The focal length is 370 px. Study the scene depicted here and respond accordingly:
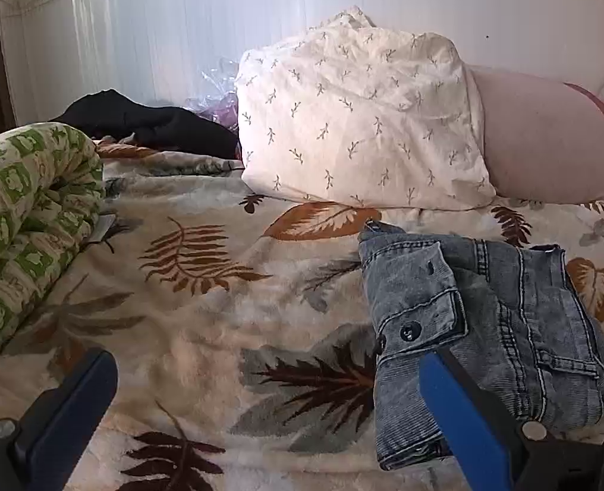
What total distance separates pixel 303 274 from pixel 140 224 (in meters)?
0.24

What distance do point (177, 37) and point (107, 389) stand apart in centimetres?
93.3

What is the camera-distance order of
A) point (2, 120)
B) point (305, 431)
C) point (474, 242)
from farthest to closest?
point (2, 120) > point (474, 242) > point (305, 431)

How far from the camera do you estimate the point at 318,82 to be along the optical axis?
51.6 centimetres

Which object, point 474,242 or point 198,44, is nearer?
point 474,242

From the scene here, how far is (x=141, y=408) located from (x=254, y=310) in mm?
140

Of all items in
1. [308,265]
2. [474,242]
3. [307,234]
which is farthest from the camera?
[307,234]

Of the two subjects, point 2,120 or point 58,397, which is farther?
point 2,120

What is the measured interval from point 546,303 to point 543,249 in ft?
0.27

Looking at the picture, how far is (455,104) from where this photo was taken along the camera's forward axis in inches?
20.85

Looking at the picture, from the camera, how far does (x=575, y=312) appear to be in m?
0.24

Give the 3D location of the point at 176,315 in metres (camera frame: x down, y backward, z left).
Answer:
(0.064, -0.311, 0.112)

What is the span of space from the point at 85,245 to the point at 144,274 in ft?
0.40

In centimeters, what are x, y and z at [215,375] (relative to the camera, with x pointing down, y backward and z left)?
(10.1, -26.5, 6.5)

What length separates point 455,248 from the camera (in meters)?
0.29

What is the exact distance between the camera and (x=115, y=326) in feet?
0.98

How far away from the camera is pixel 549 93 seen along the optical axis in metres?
0.57

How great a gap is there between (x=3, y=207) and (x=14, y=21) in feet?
3.33

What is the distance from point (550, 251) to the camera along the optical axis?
1.011ft

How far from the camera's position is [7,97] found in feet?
2.56

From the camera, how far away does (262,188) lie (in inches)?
21.15

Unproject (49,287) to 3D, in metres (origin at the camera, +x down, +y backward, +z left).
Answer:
(0.046, -0.328, 0.273)

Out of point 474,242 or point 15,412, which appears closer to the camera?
point 15,412
